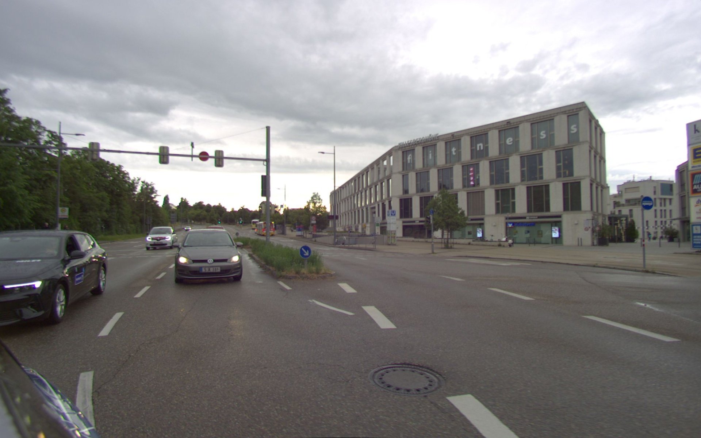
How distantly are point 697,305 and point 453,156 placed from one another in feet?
164

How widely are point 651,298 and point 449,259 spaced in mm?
15454

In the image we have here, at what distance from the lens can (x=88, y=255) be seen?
7755 millimetres

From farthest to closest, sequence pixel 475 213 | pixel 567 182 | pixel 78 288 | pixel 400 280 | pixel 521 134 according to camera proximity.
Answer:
1. pixel 475 213
2. pixel 521 134
3. pixel 567 182
4. pixel 400 280
5. pixel 78 288

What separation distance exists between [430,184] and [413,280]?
4826cm

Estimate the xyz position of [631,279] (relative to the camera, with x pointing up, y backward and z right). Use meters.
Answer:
(-2.06, -12.40, 9.74)

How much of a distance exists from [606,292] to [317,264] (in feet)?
26.2

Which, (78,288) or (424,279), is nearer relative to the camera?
(78,288)

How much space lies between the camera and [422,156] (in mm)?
59631

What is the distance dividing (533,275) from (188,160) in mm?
19078

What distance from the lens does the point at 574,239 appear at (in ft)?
140

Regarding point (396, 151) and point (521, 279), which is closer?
point (521, 279)

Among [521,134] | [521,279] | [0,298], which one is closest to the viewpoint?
[0,298]

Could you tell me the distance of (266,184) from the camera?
23.1 metres

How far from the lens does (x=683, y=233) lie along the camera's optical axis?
5983 cm

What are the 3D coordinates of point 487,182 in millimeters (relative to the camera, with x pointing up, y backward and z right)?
(4794, -50882, 19951)

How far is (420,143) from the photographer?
59.5 metres

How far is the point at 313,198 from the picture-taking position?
5230 cm

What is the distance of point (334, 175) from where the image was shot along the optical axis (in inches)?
1522

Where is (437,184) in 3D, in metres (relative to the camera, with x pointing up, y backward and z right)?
(5.08, -57.09, 14.45)

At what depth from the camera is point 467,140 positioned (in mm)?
53291

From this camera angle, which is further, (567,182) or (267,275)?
(567,182)

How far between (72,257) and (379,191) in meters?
65.5
